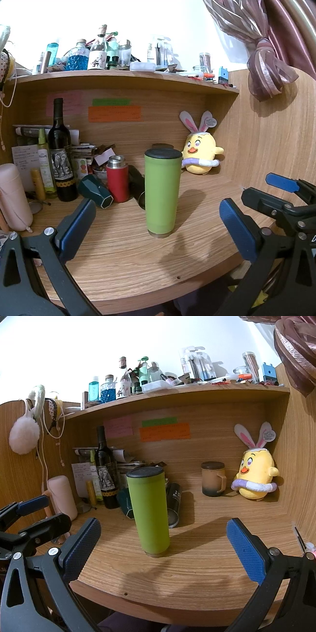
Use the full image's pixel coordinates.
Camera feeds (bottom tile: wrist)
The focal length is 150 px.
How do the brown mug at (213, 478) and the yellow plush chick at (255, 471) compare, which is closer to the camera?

Pretty sure it's the yellow plush chick.

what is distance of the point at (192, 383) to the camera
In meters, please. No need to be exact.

It's roughly 0.33 meters from the lens.

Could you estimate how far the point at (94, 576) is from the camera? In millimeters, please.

About 229 millimeters.

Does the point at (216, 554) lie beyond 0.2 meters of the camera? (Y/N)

Y

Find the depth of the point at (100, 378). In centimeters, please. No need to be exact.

Close to 60 centimeters.

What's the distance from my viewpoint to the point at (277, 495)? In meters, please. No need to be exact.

It's about 0.40 meters away.

